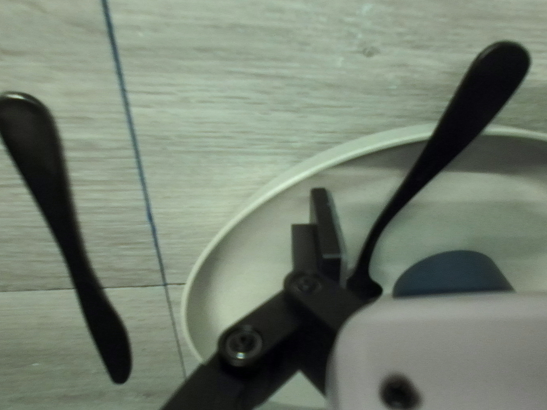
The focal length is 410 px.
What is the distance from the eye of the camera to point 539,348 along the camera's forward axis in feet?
0.238

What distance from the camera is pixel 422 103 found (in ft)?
0.563

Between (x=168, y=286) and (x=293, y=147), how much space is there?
0.118 m

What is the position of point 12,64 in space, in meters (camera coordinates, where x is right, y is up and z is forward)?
(-0.094, 0.051, 0.149)

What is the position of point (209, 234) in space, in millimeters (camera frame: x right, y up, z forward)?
(-33, -15, 215)

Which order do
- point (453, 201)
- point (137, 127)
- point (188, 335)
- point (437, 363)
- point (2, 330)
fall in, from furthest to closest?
point (2, 330) → point (188, 335) → point (453, 201) → point (137, 127) → point (437, 363)

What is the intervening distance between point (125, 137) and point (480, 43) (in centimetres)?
14.6

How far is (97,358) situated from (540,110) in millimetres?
305

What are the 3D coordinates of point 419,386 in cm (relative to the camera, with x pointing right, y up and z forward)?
(2.5, -3.1, 6.9)

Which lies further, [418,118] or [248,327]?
[418,118]

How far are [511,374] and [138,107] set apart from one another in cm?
15.0

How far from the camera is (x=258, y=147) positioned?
180 millimetres

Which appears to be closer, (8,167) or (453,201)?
(8,167)

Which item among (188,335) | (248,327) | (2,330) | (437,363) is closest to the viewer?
(437,363)

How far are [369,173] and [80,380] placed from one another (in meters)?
0.266

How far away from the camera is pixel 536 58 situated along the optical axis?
0.530 feet

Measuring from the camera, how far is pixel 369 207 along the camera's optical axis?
20.5 cm

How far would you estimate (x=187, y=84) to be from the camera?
6.26 inches

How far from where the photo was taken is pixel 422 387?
0.069 metres

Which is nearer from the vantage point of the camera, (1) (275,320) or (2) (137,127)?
(1) (275,320)

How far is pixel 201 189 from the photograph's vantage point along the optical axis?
19.4 centimetres

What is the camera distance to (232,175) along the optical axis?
19.0 cm

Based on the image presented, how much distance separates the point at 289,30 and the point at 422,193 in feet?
0.341
